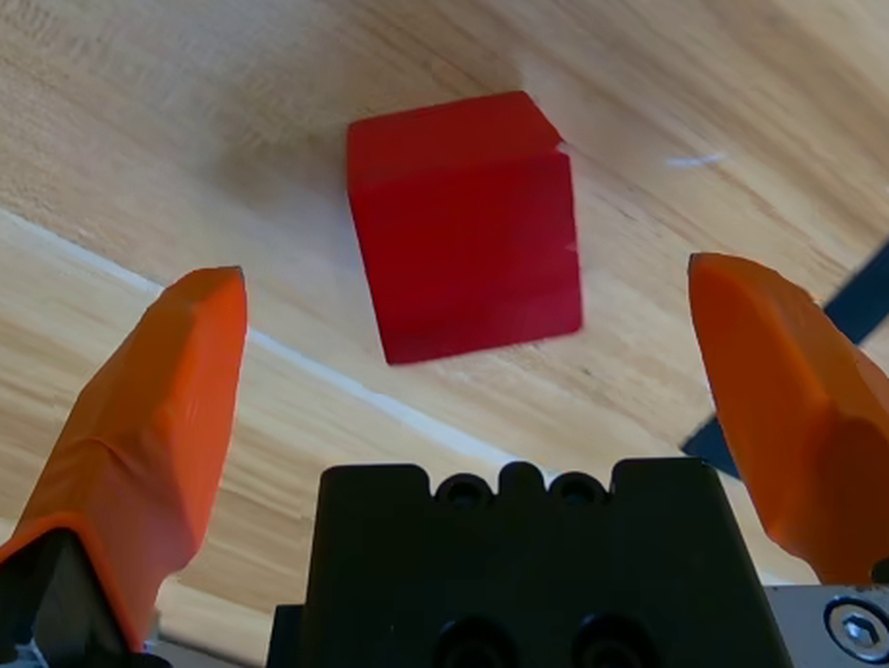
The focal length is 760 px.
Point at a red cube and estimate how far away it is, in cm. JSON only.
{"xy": [463, 226], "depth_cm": 13.7}
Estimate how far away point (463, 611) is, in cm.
6.4
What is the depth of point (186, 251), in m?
0.180
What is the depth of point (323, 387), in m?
0.200
